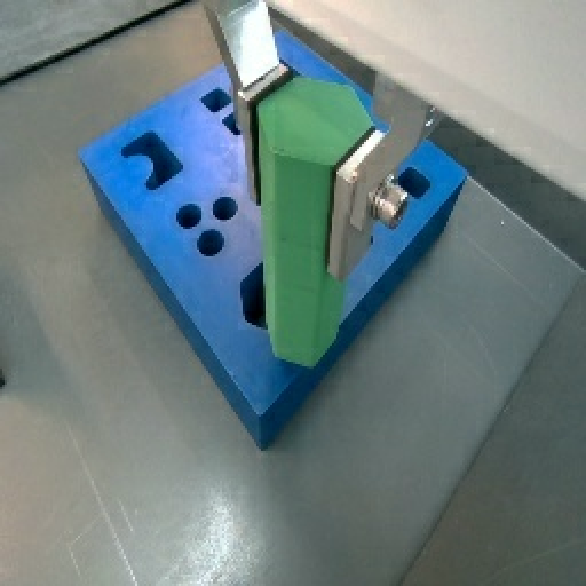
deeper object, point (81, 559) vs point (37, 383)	point (37, 383)
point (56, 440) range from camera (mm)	242
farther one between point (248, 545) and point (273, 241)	point (248, 545)
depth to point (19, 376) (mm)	261
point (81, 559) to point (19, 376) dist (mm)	115
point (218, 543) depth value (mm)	219
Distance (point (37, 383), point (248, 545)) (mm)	178
